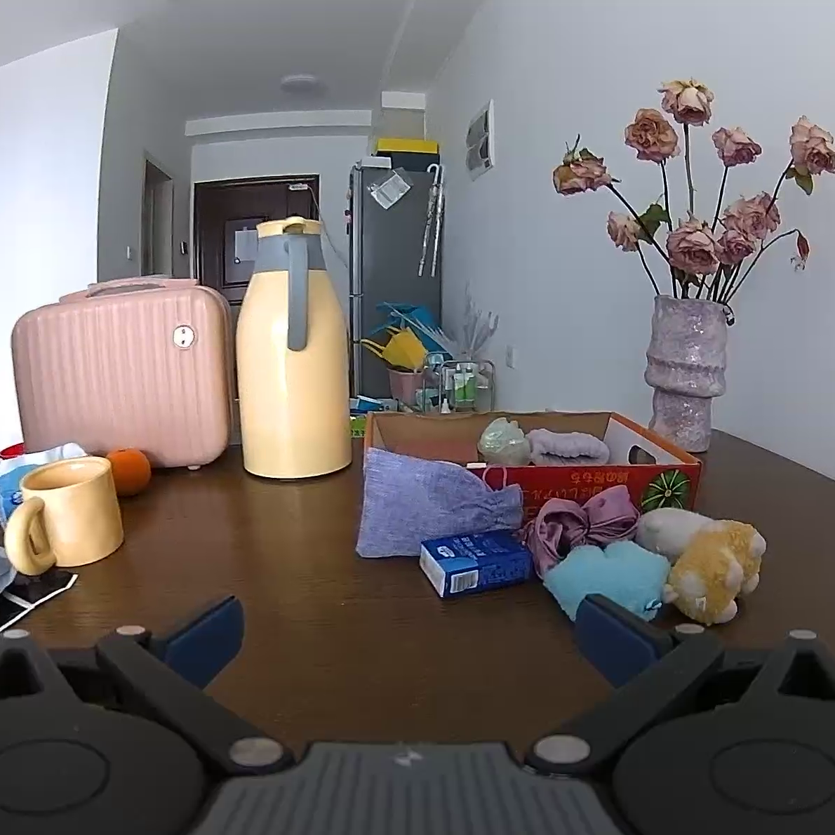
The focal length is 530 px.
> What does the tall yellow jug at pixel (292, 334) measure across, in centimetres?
13.5
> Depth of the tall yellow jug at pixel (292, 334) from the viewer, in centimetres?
55.2
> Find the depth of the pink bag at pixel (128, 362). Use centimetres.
57.4
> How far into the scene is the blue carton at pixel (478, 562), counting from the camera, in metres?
0.382
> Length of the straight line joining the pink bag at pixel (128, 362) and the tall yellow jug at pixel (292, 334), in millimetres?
222
